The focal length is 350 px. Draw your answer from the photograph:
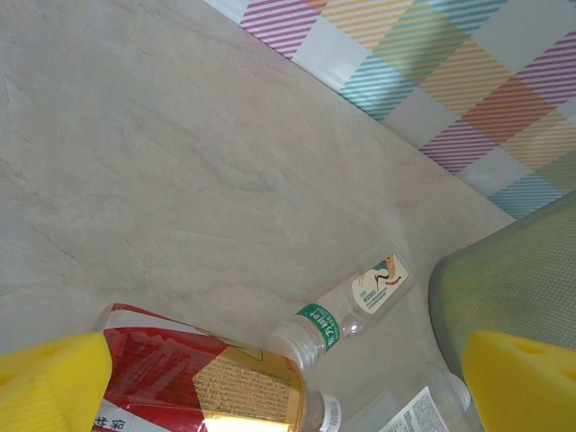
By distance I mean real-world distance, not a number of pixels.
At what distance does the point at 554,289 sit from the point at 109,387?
0.352m

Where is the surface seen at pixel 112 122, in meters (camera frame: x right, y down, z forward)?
(-0.159, -0.088, 0.329)

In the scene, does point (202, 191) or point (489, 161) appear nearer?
point (202, 191)

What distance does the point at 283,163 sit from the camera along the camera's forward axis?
41.7cm

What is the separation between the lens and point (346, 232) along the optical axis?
41.7cm

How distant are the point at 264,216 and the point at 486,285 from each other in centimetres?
24.4

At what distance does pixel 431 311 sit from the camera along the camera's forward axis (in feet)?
1.375

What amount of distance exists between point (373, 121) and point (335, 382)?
39.3 centimetres

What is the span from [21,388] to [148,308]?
0.220 metres

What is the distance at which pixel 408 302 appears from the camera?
0.414 metres

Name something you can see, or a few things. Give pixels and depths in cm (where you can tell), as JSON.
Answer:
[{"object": "red-and-yellow labelled bottle", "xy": [198, 378], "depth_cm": 20.7}, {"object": "green neck band", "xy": [319, 326]}]

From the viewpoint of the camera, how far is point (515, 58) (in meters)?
0.458

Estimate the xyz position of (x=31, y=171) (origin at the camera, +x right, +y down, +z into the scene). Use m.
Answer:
(-0.197, -0.036, 0.274)

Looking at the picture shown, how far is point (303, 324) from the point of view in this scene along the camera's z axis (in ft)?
0.922

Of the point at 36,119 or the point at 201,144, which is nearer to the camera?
the point at 36,119

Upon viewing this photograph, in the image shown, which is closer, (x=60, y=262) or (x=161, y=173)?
(x=60, y=262)

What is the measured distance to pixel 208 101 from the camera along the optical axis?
402mm

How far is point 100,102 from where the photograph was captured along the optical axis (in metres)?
0.332
